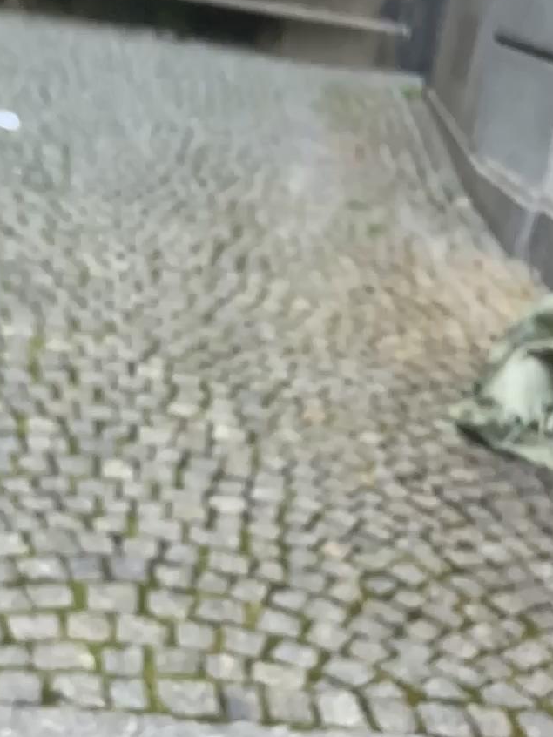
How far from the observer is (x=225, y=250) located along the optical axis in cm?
325

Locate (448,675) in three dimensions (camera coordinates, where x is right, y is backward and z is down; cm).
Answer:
(21, -173, 38)

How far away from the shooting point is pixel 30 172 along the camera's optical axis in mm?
3535

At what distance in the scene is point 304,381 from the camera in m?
2.59

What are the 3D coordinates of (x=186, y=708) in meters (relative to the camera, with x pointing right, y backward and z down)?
(-0.10, -1.56, 0.38)

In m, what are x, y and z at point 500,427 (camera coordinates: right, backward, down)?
(0.38, -2.46, 0.10)

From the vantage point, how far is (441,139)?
4.45 meters

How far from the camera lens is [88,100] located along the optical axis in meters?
4.11

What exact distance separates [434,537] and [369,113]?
2727 mm

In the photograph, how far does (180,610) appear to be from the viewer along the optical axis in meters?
1.74

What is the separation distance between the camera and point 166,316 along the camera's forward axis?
2.81 metres

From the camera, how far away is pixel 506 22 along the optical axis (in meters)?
3.93

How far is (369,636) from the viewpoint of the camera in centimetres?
177
